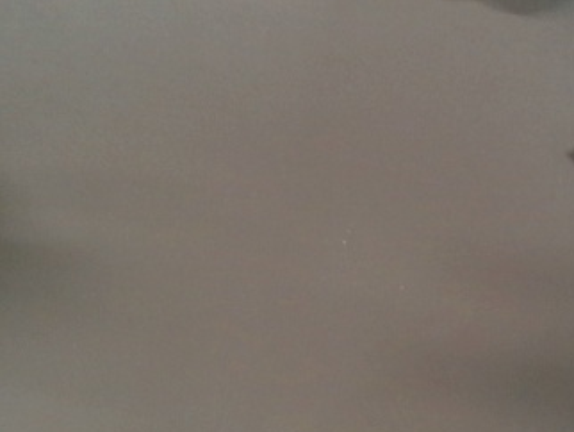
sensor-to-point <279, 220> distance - 23.1 inches
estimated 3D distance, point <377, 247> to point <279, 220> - 3.4 inches
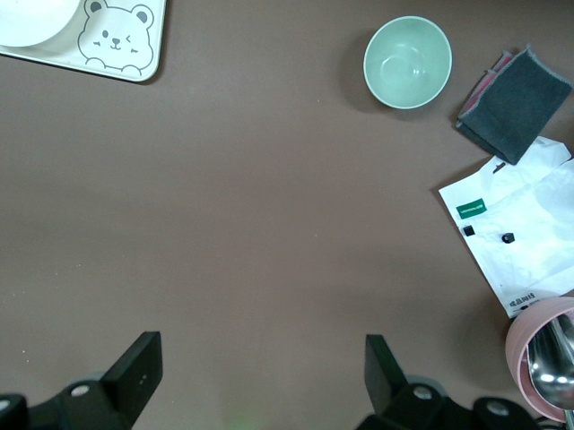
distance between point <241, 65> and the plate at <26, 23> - 13.0 inches
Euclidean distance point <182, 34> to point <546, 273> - 27.5 inches
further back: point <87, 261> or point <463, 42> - point <87, 261>
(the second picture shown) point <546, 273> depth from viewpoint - 22.5 inches
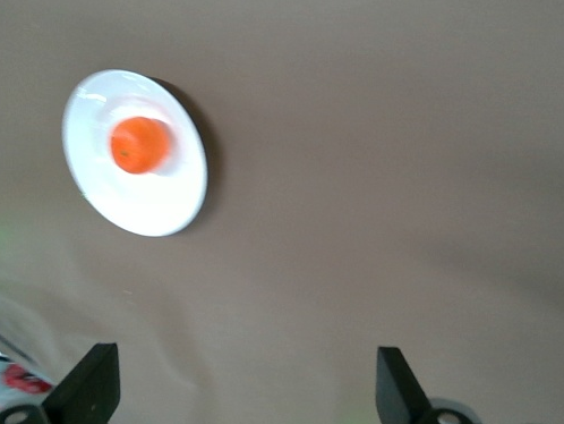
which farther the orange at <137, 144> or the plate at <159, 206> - the plate
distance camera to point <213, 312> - 26.4 inches
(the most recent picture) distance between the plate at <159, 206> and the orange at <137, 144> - 4.4 inches
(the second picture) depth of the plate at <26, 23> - 20.6 inches
